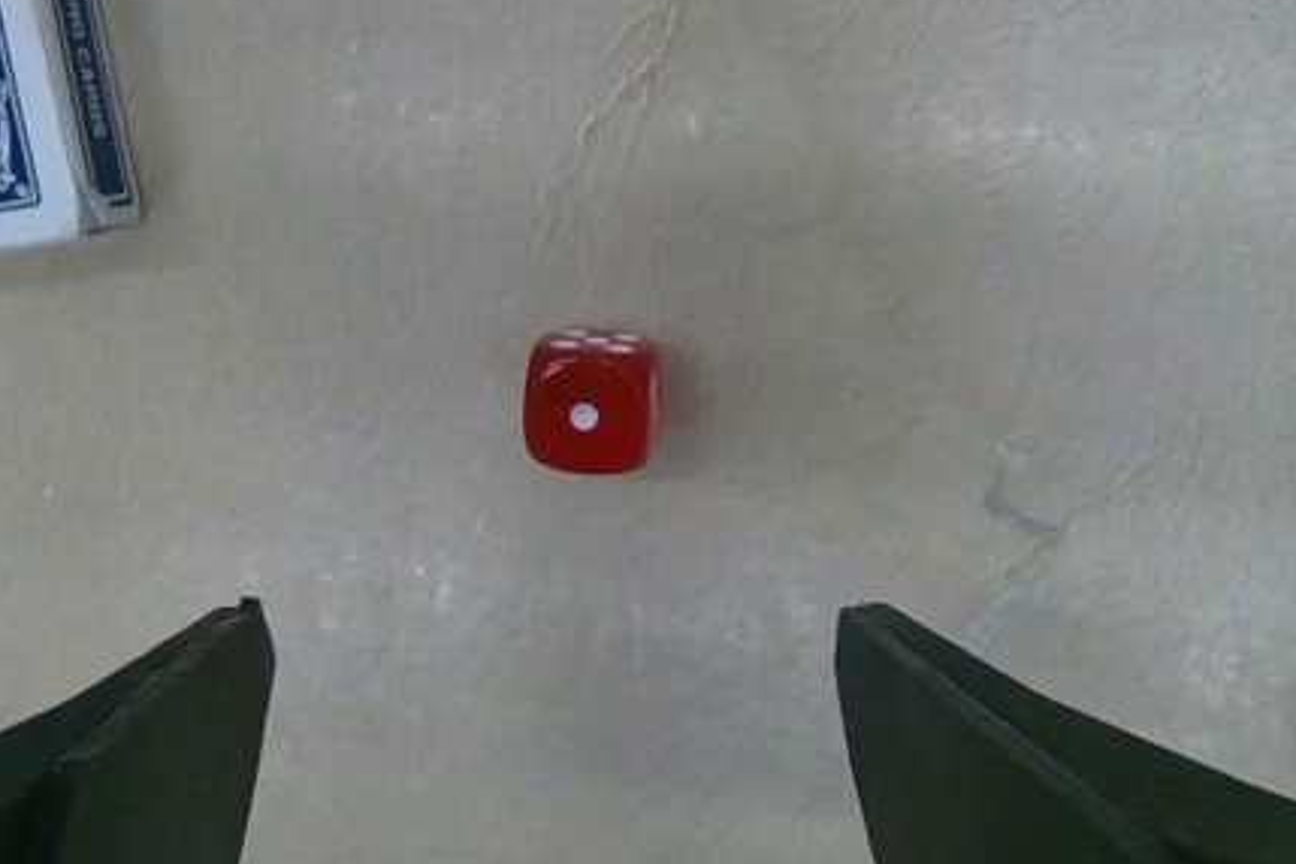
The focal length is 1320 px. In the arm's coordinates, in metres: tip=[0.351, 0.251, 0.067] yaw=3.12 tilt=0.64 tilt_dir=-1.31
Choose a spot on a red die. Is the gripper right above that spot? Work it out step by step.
Red die: pixel (590, 388)
Spot straight below the gripper: (627, 498)
Offset right in the picture ≈ -0.002 m
Offset up in the picture ≈ 0.020 m
Picture right, in the arm's axes = (cos(yaw), sin(yaw)) = (cos(3.12), sin(3.12)) = (-1.000, 0.022)
Picture up, in the arm's axes = (-sin(yaw), cos(yaw)) = (-0.022, -1.000)
Move = offset right × picture right + offset up × picture up = -0.002 × (-1.000, 0.022) + 0.020 × (-0.022, -1.000) = (0.002, -0.020) m
Goal = tip + move = (0.351, 0.251) + (0.002, -0.020) = (0.353, 0.231) m
Length of the move = √(0.002² + (-0.020)²) = 0.02010 m
Lined up (within 0.02 m)? 0.02010 ≥ 0.02, so no
